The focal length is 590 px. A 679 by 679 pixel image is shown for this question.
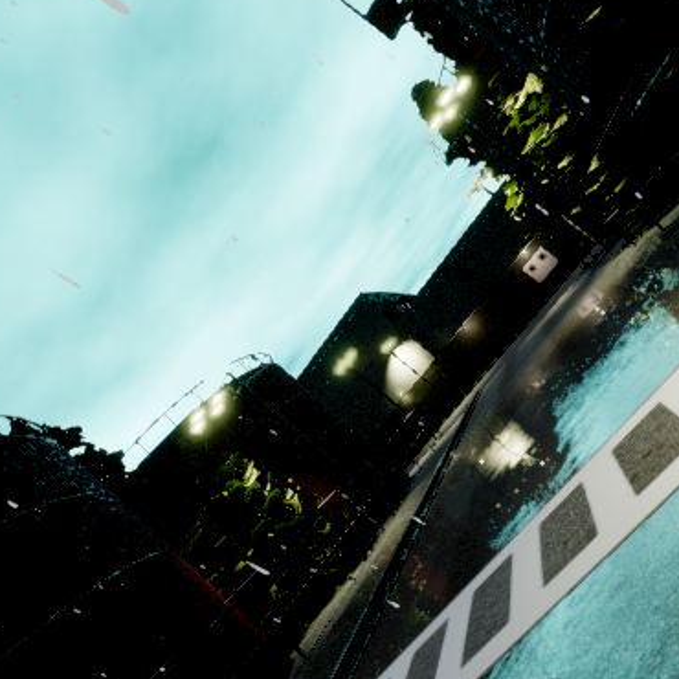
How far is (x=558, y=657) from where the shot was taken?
4.68 m

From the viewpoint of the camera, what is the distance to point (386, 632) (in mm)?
11246

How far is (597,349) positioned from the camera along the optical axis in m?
14.1

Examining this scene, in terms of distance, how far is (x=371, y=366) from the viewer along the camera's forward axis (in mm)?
65374

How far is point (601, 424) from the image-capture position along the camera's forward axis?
8864 millimetres

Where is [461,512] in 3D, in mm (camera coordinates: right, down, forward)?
(2965, 4219, 13774)

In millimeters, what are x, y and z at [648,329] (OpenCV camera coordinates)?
(5804, -152, 10863)

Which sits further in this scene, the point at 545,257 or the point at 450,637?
the point at 545,257

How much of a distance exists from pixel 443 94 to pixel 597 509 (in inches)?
872

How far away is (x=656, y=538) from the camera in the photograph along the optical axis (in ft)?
15.7

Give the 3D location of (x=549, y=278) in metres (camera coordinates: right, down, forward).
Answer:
(21.46, -6.01, 59.70)

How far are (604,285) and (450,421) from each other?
36608 mm

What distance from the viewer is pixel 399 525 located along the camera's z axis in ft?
80.0

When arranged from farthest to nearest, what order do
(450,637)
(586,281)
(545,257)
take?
(545,257), (586,281), (450,637)

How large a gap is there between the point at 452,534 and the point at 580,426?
4.37m

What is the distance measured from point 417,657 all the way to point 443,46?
87.6 ft

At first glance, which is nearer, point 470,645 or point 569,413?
point 470,645

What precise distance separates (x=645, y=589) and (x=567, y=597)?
3.94 feet

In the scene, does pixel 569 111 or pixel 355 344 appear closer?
pixel 569 111

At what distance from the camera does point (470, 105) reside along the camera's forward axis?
110 ft

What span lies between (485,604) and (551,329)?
2546 centimetres

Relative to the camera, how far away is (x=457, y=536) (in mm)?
12056

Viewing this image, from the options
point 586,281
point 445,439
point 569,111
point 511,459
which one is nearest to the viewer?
point 511,459
